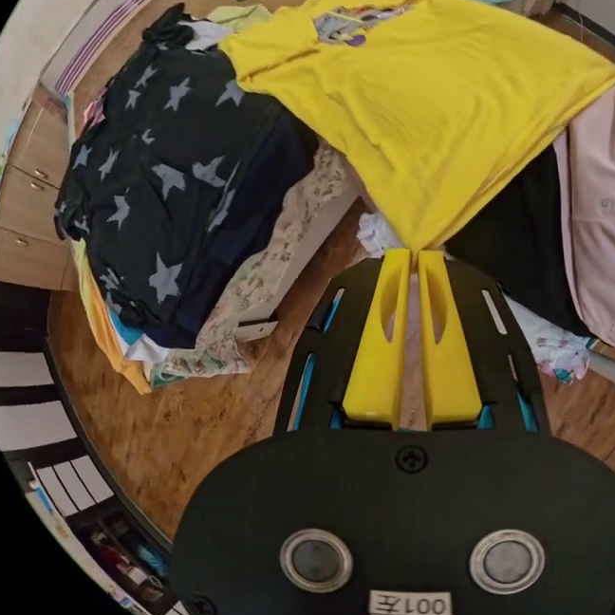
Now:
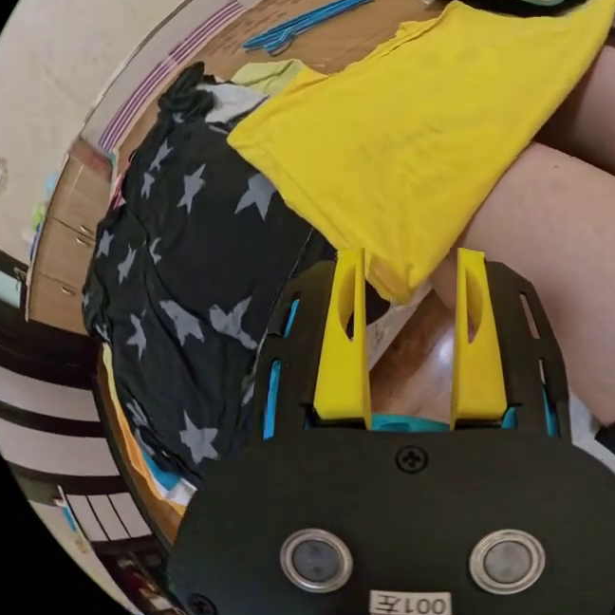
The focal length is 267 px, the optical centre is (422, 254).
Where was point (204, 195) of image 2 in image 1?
[190, 97]
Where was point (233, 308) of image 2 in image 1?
[211, 161]
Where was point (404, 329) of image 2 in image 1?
[331, 237]
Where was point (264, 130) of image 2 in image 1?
[239, 53]
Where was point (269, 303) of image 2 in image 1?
[237, 155]
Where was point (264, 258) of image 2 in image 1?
[236, 129]
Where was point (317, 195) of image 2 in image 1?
[276, 88]
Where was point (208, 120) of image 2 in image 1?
[188, 47]
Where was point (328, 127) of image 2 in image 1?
[286, 52]
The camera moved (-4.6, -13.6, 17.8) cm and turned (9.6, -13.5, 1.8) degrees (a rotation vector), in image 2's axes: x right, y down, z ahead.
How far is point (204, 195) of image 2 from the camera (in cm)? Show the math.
Same point in image 1: (190, 97)
Lens distortion: too large to triangulate
Estimated depth: about 30.1 cm
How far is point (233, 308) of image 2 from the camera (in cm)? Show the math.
Same point in image 1: (211, 161)
Lens distortion: too large to triangulate
Estimated depth: about 25.1 cm
